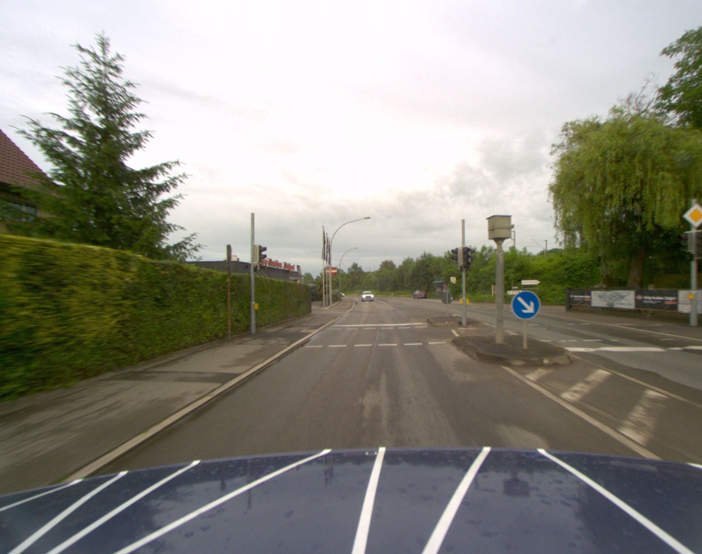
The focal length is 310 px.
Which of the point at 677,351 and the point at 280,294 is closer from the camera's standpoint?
the point at 677,351

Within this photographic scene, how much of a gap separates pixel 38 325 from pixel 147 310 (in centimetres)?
190

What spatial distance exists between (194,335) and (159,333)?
4.10 feet

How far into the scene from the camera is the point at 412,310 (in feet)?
80.5

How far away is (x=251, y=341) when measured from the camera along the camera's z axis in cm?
1035

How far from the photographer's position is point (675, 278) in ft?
58.1

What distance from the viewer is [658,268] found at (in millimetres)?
18861

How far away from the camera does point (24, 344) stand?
14.8 ft

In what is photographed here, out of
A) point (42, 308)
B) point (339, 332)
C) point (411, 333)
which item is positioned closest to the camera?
point (42, 308)

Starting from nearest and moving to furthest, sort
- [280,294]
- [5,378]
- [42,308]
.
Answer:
[5,378] < [42,308] < [280,294]

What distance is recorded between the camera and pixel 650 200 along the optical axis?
12854 millimetres

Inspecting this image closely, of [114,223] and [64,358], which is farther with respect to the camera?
[114,223]

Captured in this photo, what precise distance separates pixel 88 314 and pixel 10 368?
3.78 ft

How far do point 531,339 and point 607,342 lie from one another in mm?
2087

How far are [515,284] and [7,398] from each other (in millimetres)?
38657

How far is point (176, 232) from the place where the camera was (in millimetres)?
11322

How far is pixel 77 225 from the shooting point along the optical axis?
29.4 ft

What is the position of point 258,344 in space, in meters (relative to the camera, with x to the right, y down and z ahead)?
(-2.74, 2.09, 9.68)

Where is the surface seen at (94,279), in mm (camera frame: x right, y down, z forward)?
(-4035, 57, 5423)

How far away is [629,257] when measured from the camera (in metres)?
18.1

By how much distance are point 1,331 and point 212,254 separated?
7.51m

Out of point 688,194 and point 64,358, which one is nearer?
point 64,358

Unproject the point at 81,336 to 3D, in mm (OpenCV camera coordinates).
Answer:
(-4120, 948, 5234)
